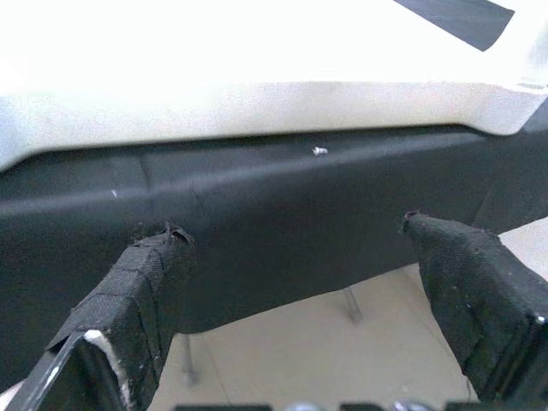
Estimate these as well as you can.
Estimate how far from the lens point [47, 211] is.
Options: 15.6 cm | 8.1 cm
15.6 cm
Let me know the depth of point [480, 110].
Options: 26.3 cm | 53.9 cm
26.3 cm
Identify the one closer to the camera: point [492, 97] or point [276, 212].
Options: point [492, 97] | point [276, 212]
point [276, 212]
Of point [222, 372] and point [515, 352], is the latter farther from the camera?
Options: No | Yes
No
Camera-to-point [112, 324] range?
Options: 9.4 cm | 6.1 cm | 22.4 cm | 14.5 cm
6.1 cm
